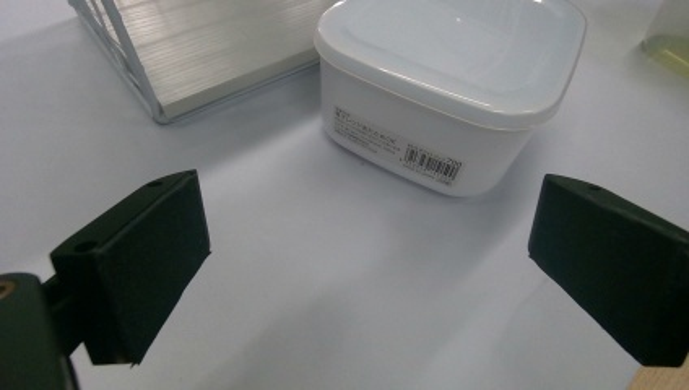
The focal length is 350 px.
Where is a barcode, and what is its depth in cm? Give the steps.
Position in the image: (436, 166)
Edges: (404, 155), (455, 173)
Size in the image = sqrt((455 - 404)^2 + (173 - 155)^2) = 54 px
Actual size ≈ 2.6 cm
Depth = focal length * actual size / size in the image = 350 * 2.6 / 54 = 16.9 cm
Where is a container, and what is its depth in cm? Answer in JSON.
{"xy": [460, 112], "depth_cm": 14.1}
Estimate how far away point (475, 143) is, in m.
0.153
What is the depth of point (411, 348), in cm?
13.7
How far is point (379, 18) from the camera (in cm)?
17.1
